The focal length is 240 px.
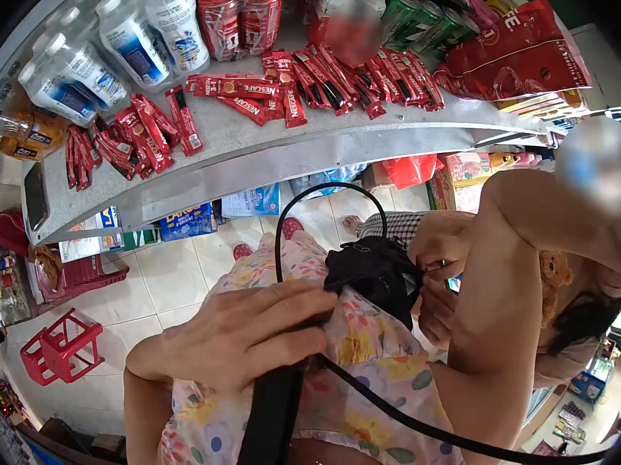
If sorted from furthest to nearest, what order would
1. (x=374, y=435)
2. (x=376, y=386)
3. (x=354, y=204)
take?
(x=354, y=204), (x=376, y=386), (x=374, y=435)

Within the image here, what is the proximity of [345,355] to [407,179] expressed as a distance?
0.993 metres

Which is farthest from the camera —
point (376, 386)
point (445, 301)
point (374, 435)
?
point (445, 301)

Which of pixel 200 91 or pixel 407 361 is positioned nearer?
pixel 407 361

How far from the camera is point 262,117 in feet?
1.081

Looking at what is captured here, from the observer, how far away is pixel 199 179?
704 millimetres

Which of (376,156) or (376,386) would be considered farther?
(376,156)

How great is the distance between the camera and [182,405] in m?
0.149

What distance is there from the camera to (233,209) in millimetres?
1041

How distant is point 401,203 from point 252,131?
131.3cm

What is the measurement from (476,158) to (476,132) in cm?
40.4

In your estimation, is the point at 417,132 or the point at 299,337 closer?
the point at 299,337

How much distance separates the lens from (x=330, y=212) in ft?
4.460

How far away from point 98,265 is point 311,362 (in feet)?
4.145

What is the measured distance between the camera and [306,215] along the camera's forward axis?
1.295 m

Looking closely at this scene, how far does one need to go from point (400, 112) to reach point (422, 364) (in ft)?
1.337

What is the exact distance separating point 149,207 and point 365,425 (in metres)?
0.832

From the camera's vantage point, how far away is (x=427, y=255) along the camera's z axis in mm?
344

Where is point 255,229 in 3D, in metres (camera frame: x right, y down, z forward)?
(-0.300, -0.016, 1.284)

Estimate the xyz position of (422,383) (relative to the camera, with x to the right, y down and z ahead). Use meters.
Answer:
(0.083, 0.108, 0.133)

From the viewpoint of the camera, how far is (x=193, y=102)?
312 mm

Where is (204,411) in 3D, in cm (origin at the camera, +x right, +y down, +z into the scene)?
(-8.7, 14.7, 14.1)

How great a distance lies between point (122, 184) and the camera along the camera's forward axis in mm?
295
